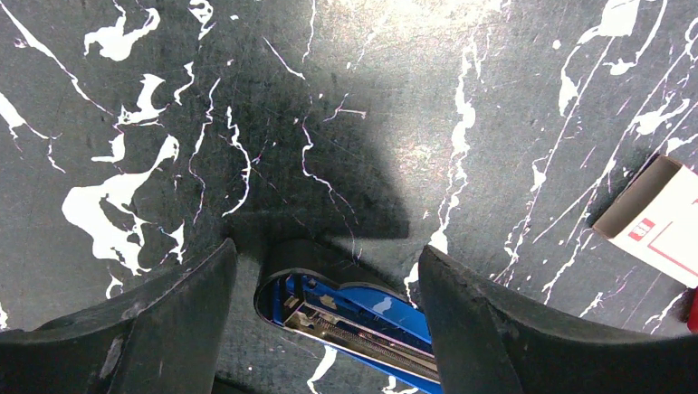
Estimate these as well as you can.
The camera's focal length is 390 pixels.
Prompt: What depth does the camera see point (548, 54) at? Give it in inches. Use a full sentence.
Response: In this image, the depth of point (548, 54) is roughly 5.3 inches.

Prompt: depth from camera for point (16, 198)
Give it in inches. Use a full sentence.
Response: The camera is separated from point (16, 198) by 4.8 inches.

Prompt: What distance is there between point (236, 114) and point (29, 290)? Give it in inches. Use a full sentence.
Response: Between point (236, 114) and point (29, 290), the distance is 4.2 inches.

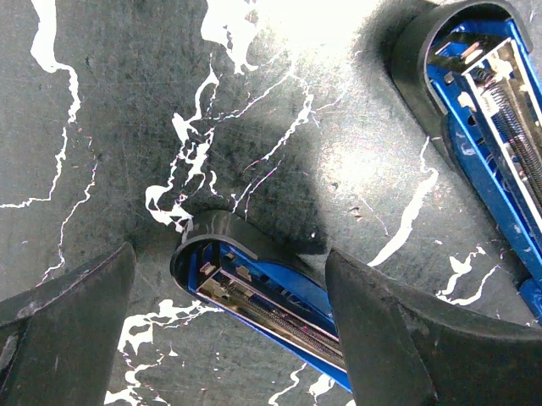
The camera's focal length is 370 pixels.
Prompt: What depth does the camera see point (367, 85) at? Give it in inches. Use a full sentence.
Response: In this image, the depth of point (367, 85) is roughly 5.0 inches.

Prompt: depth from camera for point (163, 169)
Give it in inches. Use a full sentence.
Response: The camera is separated from point (163, 169) by 5.1 inches.

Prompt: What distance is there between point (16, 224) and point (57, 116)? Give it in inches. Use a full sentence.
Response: Between point (16, 224) and point (57, 116), the distance is 1.9 inches.

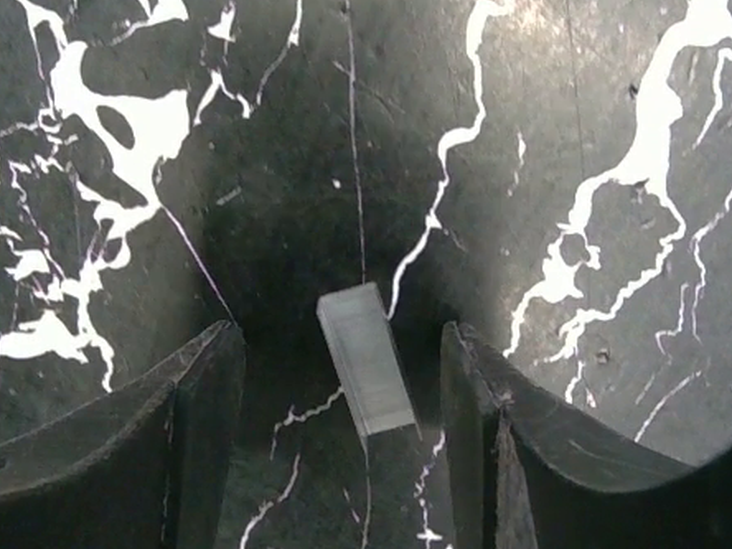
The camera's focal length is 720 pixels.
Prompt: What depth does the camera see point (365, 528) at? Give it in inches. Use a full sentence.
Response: In this image, the depth of point (365, 528) is roughly 6.7 inches.

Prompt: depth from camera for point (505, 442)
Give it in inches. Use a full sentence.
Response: The camera is separated from point (505, 442) by 3.3 inches.

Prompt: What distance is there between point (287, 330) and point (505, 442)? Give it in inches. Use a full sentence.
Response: Between point (287, 330) and point (505, 442), the distance is 3.0 inches.

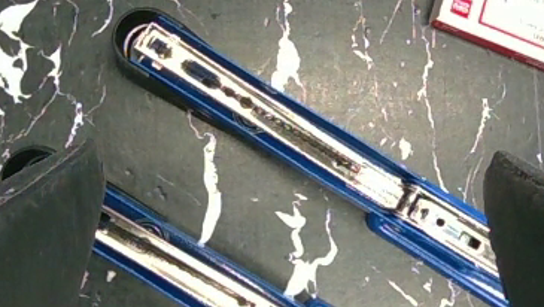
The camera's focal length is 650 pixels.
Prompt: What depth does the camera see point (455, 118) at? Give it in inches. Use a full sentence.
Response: In this image, the depth of point (455, 118) is roughly 12.1 inches.

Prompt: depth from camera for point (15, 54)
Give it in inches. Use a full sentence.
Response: The camera is separated from point (15, 54) by 11.0 inches.

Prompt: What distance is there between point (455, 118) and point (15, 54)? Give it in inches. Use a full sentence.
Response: Between point (455, 118) and point (15, 54), the distance is 8.0 inches.

